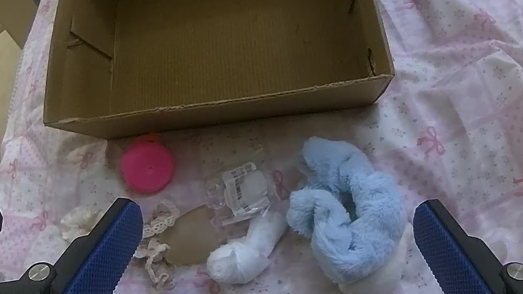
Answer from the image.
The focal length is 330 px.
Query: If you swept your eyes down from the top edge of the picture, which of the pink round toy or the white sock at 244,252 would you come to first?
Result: The pink round toy.
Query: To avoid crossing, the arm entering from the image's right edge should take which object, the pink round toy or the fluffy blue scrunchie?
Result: The fluffy blue scrunchie.
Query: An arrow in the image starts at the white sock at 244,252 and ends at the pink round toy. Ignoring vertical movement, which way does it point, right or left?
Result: Left.
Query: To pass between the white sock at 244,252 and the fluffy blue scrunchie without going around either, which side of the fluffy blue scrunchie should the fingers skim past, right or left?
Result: Left.
